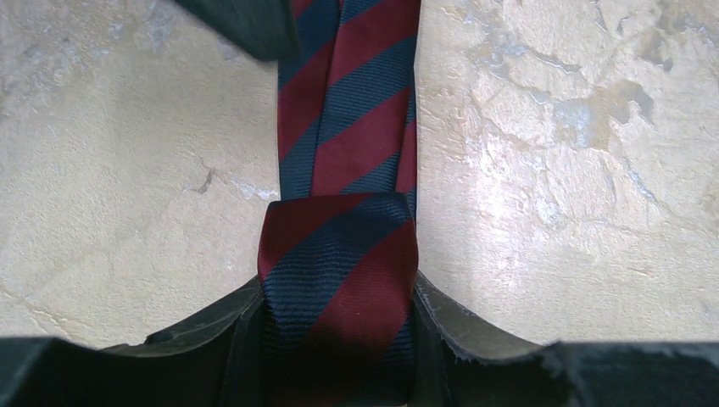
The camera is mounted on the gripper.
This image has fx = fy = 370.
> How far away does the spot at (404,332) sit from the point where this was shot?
about 9.6 centimeters
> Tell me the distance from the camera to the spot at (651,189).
about 16.0 centimeters
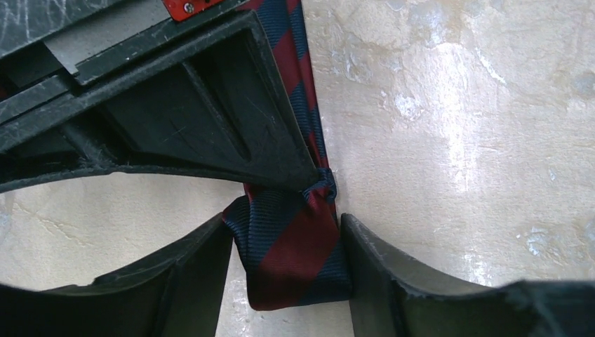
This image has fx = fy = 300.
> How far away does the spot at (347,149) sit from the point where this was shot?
about 15.7 centimeters
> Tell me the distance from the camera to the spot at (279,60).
about 15.8 centimeters
